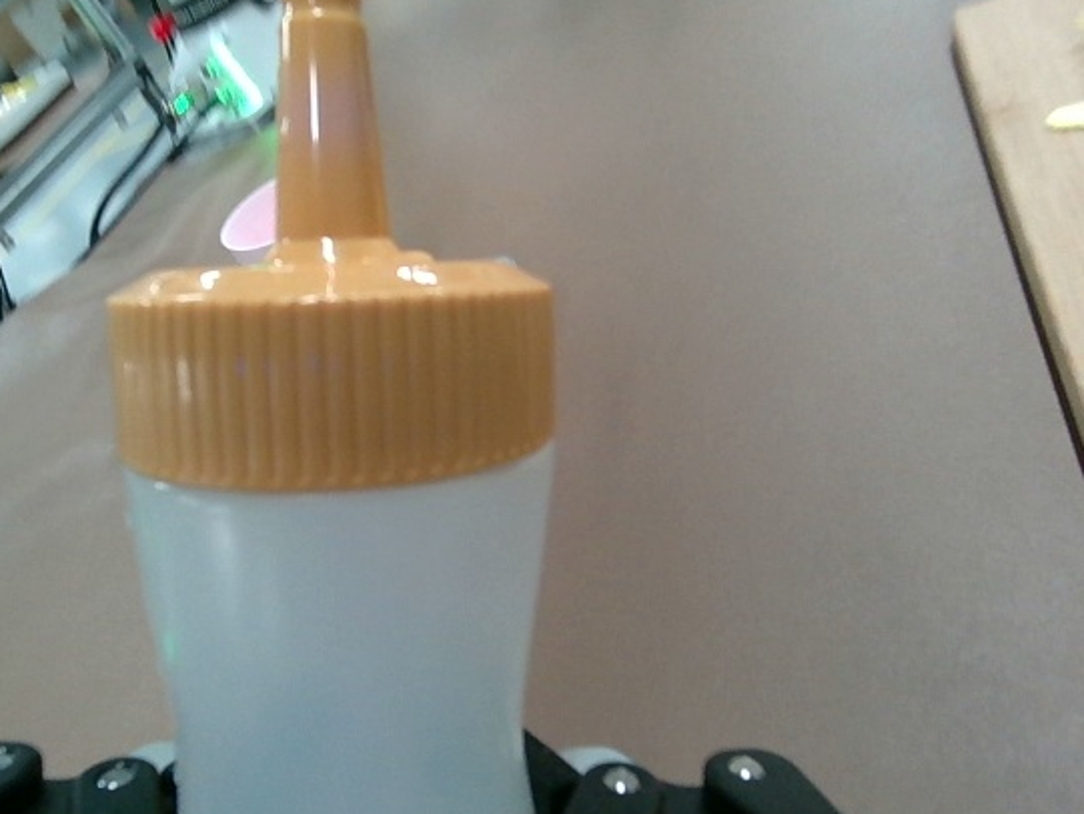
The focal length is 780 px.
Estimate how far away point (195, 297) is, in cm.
7.7
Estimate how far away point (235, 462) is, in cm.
7.6
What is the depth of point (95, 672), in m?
0.419
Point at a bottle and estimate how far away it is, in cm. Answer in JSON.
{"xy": [337, 403], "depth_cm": 7.5}
